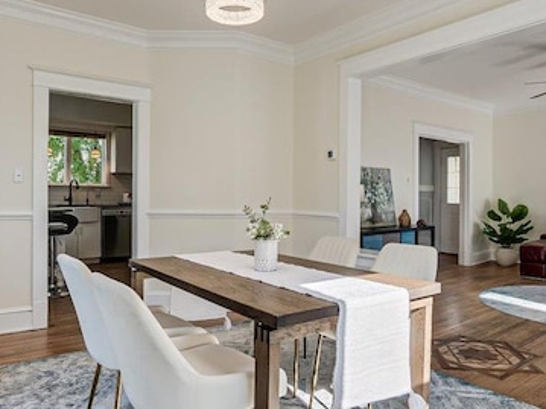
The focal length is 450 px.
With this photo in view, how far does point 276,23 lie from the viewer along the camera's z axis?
4137mm

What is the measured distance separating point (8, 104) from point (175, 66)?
1509 mm

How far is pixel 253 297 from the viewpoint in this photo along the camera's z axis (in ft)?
6.08

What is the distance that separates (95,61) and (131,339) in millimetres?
3467

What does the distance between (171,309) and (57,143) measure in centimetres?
452

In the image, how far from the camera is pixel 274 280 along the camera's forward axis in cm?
221

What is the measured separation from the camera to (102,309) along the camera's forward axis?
5.36ft

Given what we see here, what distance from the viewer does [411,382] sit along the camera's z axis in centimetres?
199

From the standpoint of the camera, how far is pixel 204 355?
6.53 feet

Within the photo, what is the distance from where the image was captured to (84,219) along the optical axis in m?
7.01

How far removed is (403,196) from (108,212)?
15.1 ft

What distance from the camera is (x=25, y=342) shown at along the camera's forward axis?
3605 mm

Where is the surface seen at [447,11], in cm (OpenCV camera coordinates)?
(134, -148, 333)

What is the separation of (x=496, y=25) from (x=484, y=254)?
18.1 ft

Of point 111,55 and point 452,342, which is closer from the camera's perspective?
point 452,342

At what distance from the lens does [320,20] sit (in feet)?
13.3

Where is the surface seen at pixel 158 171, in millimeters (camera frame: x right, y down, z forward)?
(-1123, -336, 4488)

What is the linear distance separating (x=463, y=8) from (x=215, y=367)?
3014mm

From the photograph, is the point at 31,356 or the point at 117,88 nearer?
the point at 31,356

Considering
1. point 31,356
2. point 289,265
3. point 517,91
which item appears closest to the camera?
point 289,265

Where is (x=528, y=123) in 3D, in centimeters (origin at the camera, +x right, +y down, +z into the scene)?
(427, -135, 723)

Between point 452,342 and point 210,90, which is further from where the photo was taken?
point 210,90

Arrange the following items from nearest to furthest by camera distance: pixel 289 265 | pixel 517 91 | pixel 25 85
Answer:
pixel 289 265
pixel 25 85
pixel 517 91
